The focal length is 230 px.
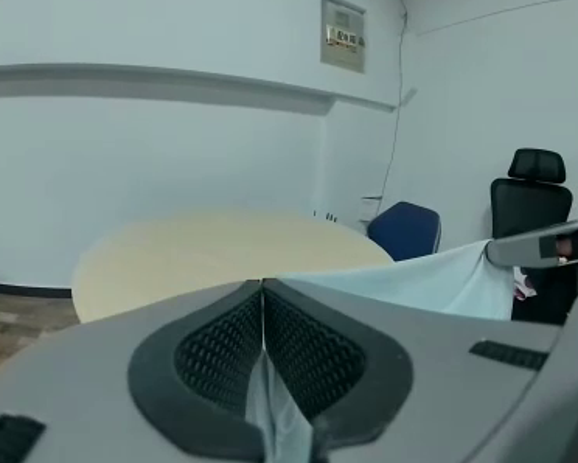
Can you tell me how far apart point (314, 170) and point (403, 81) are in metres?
1.15

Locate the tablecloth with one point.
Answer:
(275,428)

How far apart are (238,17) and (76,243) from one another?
1.70m

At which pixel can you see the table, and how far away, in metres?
(205,241), 0.775 metres

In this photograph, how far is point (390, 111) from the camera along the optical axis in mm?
1799

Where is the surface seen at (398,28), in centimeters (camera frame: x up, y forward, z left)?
(169.4, 149.9, -105.4)

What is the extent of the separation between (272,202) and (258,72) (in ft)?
2.92

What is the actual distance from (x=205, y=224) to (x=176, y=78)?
2.985 ft

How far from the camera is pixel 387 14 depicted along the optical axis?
140.1cm

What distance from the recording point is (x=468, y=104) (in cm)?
134.5

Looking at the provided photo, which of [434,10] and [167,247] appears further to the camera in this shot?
[434,10]

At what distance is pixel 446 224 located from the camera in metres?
1.71

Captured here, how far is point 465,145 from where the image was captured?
1.45 meters

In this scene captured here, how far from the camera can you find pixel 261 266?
26.72 inches

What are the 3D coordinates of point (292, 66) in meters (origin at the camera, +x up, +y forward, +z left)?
(1.010, 1.212, -0.051)

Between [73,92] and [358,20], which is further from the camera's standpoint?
[358,20]

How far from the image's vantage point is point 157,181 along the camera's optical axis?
4.050ft

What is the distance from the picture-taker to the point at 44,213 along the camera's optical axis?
0.96 m

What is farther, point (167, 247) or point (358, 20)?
point (358, 20)
